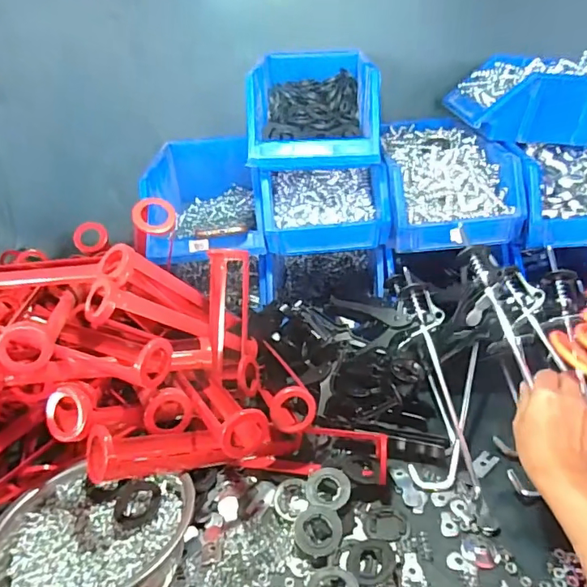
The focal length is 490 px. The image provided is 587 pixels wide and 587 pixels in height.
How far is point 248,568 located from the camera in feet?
1.59

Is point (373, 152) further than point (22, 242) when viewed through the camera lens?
No

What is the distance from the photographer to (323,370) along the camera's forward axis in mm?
669

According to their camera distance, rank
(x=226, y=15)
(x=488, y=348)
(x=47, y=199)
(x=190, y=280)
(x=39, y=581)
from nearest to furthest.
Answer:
1. (x=39, y=581)
2. (x=488, y=348)
3. (x=190, y=280)
4. (x=226, y=15)
5. (x=47, y=199)

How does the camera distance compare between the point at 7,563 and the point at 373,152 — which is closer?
the point at 7,563

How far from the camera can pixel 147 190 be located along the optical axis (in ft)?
2.71

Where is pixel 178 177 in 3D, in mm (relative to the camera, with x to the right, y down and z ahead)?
(-249, -252, 1062)

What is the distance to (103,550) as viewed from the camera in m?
0.47

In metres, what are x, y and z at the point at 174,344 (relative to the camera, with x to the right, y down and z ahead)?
(-0.170, 0.073, 0.703)

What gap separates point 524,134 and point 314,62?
413mm

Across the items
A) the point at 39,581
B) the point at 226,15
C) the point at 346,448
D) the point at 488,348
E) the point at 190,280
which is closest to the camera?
the point at 39,581

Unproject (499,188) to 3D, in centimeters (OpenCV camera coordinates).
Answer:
(33.2, -16.9, 78.9)

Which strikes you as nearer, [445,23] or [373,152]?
[373,152]

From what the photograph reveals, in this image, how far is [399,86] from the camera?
3.486 feet

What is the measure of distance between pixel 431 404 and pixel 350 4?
0.82m

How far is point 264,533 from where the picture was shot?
0.52m

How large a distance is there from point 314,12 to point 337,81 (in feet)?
0.72

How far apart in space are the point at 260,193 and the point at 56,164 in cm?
61.3

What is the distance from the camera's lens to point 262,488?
569 mm

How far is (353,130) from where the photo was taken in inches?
33.34

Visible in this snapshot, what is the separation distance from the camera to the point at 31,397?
60.2cm

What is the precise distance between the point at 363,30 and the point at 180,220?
1.824ft

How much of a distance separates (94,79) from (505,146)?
0.83m
